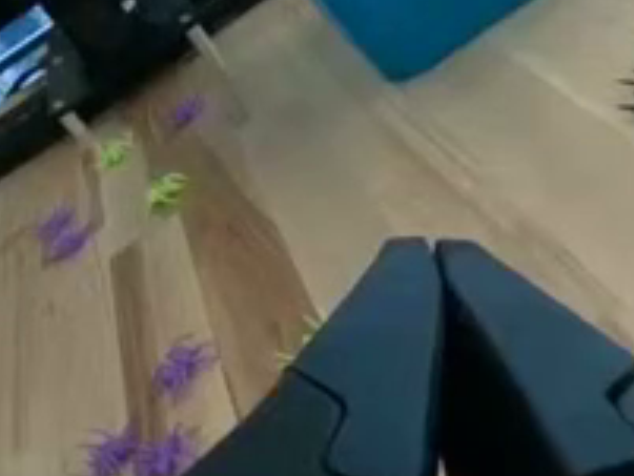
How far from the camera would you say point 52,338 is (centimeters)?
about 51 centimeters
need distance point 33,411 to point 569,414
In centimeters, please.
about 43 centimeters
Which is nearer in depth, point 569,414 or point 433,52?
point 569,414
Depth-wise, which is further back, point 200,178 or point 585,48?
point 200,178
